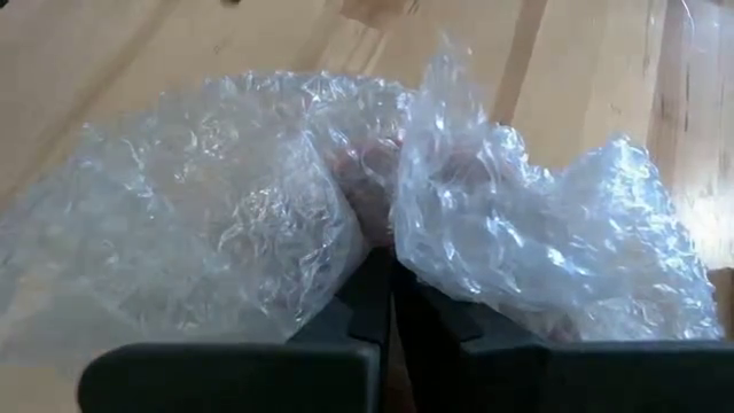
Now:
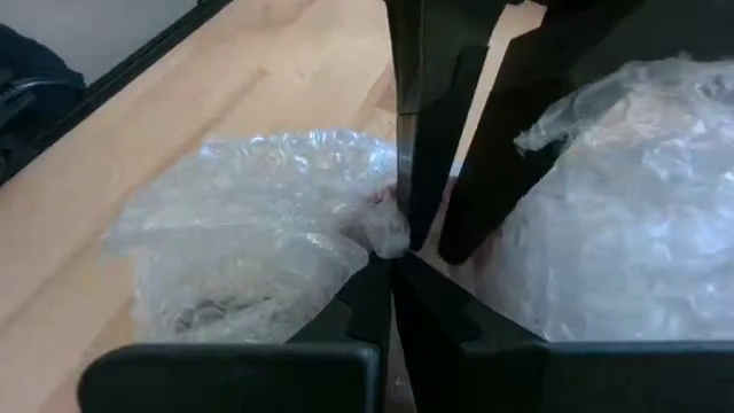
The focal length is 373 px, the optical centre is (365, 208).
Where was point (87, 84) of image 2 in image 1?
out of view
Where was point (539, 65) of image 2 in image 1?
moved
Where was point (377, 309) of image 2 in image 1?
on the gripper
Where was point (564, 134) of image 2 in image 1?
moved
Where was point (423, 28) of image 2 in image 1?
moved
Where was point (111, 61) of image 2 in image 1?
out of view
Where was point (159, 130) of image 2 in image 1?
[71, 48]
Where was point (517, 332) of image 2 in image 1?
on the gripper
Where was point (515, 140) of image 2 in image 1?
moved
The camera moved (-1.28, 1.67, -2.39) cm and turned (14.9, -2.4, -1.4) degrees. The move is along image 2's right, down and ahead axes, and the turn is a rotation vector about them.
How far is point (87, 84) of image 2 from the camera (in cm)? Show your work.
Same point in image 1: out of view, so can't triangulate
Depth ≈ 26.0 cm
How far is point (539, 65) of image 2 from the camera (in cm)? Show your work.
Same point in image 1: it moved, so can't triangulate
Depth ≈ 9.0 cm
